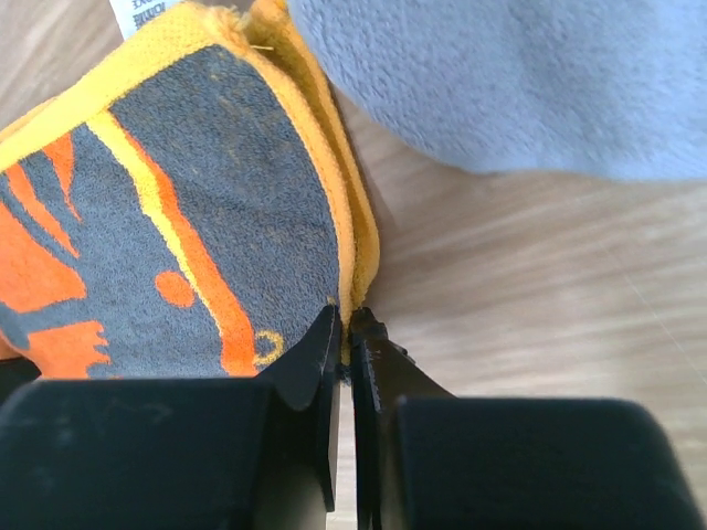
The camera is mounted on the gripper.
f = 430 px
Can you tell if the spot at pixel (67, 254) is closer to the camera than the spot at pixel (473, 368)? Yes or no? no
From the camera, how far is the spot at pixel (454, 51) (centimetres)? 9.8 centimeters
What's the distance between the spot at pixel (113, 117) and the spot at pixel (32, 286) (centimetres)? 13.9 centimeters
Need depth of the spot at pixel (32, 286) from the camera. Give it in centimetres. 23.7 centimeters
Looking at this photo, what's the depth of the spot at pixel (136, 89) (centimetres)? 14.4 centimeters
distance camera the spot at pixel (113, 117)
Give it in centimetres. 15.4 centimeters
